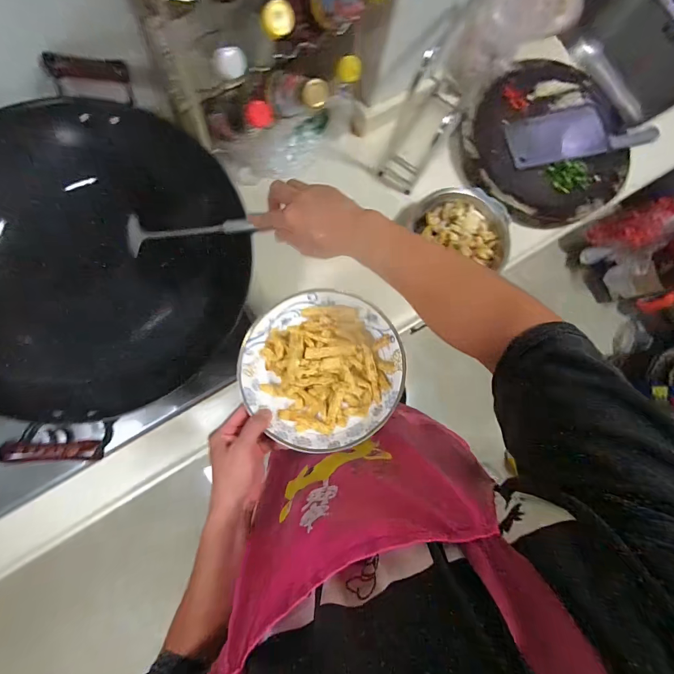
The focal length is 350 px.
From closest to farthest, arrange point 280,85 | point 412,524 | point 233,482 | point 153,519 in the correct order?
point 412,524 < point 233,482 < point 280,85 < point 153,519

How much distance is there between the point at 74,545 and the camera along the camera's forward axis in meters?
1.577

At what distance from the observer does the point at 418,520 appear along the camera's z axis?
24.6cm

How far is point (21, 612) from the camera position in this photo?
1.387 metres

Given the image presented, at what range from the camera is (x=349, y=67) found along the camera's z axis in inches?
22.32

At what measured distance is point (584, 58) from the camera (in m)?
1.164

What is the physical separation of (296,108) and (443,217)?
0.343m

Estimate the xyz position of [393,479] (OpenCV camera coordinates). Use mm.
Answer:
(54, 139, 331)

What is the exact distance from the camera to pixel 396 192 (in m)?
0.776

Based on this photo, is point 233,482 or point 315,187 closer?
point 233,482

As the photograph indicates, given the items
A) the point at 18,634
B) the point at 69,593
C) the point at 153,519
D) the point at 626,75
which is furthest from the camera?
the point at 153,519

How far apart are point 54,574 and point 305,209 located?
2.104 metres

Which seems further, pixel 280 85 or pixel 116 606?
pixel 116 606

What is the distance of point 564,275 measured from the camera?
1.738 metres

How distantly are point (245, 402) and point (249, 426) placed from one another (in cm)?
4.6

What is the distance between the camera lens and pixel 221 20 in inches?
21.52

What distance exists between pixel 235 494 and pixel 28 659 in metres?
2.015

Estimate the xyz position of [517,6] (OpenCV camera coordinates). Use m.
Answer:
(0.334, -0.612, 0.705)

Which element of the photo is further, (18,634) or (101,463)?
(18,634)

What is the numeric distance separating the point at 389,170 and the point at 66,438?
0.804 m

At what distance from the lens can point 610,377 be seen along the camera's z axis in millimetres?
271

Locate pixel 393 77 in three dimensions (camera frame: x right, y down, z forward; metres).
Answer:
(0.104, -0.482, 0.691)

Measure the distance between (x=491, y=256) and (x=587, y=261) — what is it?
1.214 m
